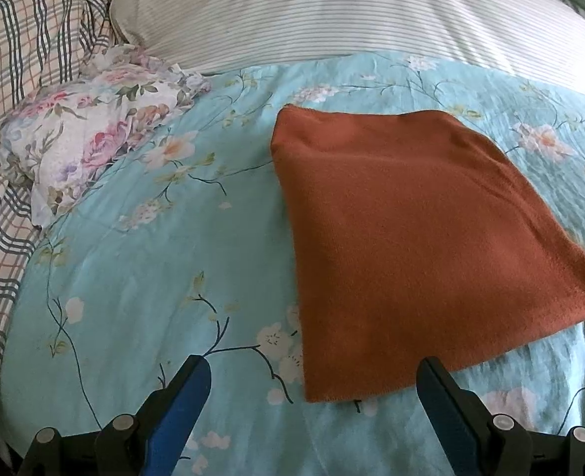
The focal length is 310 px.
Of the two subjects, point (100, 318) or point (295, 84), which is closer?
point (100, 318)

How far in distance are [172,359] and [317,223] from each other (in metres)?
0.137

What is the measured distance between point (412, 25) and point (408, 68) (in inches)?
4.19

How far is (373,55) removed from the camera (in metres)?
0.509

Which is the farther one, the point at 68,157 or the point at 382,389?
the point at 68,157

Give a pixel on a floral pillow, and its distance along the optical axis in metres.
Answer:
(91,117), 0.406 metres

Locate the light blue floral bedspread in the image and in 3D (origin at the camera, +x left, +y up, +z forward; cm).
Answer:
(146, 265), at (13.4, -2.2, 25.8)

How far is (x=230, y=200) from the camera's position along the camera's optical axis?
30.5cm

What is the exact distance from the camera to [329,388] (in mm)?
143

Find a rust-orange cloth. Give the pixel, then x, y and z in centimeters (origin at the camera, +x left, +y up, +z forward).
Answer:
(418, 240), at (-8.1, 0.0, 18.4)

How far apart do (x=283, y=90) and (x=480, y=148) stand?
1.094 ft

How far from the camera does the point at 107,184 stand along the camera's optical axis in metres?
0.395

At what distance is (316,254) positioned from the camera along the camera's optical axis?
0.191 metres

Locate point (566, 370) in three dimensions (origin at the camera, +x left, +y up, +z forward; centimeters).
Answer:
(-18.5, -8.2, 12.8)

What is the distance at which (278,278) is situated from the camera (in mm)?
225

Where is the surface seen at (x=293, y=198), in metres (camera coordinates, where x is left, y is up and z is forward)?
(0.000, 0.031, 0.237)

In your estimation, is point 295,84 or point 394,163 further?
point 295,84

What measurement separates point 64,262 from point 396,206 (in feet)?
1.174

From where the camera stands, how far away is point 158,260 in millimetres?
259

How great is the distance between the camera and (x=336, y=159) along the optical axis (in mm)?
264

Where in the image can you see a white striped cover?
(345, 1)
